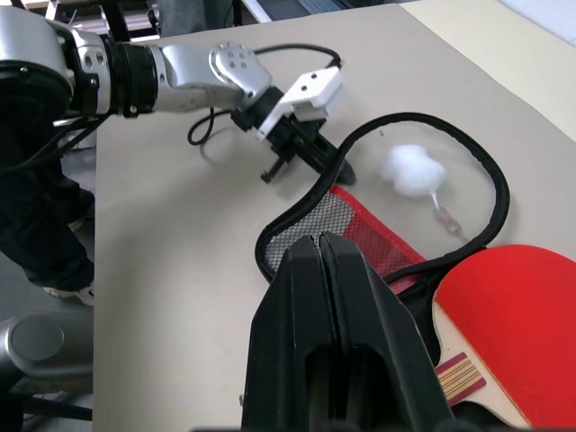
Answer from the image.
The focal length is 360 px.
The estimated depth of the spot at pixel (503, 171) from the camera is 40.2 centimetres.
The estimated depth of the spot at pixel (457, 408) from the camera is 25.3 centimetres.
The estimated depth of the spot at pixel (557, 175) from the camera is 40.0 centimetres.
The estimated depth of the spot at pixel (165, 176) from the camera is 40.9 centimetres.
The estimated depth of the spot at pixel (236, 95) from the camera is 34.5 centimetres.
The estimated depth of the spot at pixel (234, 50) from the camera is 34.5 centimetres.
